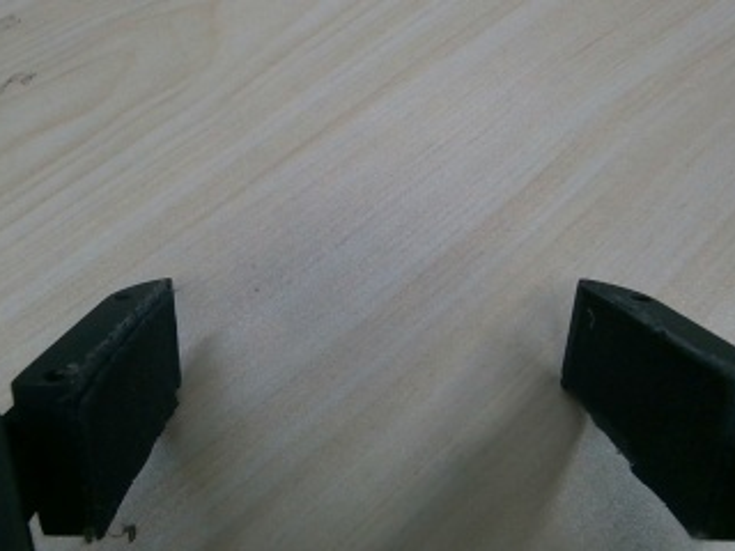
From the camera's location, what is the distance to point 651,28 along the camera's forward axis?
0.153 metres

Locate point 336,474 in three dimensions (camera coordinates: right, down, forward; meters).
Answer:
(-0.006, 0.039, 0.097)

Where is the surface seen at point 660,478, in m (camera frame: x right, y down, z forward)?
(0.042, 0.029, 0.074)

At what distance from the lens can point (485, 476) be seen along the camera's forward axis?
3.89 inches

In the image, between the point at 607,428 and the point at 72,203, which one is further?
the point at 72,203

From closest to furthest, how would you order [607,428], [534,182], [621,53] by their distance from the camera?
[607,428] → [534,182] → [621,53]

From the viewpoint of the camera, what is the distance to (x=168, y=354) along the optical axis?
0.084 meters

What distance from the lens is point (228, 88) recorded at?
13.7 cm

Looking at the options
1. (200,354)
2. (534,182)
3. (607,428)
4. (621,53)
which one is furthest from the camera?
(621,53)

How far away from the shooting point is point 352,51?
5.70 inches

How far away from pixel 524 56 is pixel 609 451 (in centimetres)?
10.8

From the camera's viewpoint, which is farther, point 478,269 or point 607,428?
point 478,269

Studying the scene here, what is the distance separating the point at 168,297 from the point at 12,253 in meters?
0.058

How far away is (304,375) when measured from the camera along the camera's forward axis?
10.5 cm

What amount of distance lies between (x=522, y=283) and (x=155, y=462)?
0.287 ft

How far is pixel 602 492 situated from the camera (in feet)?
0.324

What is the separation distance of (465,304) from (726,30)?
0.121 m

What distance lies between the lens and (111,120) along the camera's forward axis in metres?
0.130

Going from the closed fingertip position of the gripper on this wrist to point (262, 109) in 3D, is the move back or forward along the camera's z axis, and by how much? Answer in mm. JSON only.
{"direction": "forward", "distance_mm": 20}

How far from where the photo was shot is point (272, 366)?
0.105 meters

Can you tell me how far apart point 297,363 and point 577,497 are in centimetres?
6.0

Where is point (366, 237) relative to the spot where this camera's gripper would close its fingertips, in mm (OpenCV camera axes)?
(-1, -17, 5)

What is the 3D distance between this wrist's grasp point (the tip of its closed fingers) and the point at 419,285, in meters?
0.012

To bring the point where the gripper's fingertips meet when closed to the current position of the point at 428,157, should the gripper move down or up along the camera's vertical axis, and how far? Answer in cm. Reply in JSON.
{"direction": "up", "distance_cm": 3.8}

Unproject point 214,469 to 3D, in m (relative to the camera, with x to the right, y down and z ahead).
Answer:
(-0.030, 0.038, 0.096)

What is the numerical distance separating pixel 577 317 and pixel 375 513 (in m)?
0.052

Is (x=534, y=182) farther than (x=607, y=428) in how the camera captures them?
Yes
